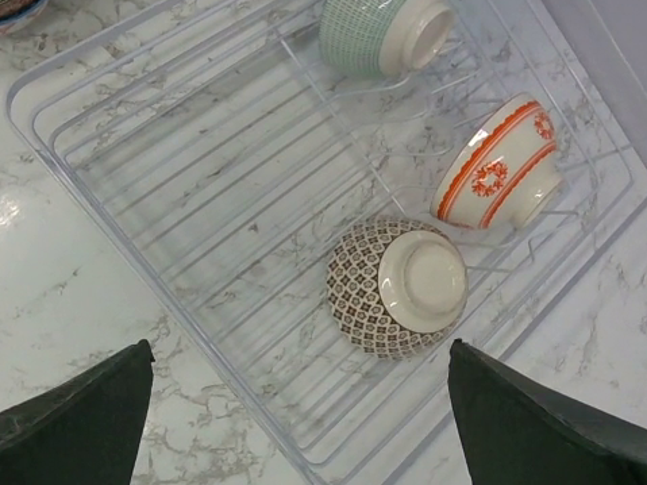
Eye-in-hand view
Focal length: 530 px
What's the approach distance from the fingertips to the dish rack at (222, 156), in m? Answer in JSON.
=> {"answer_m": 0.267}
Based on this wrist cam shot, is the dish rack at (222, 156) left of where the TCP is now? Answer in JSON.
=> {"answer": true}
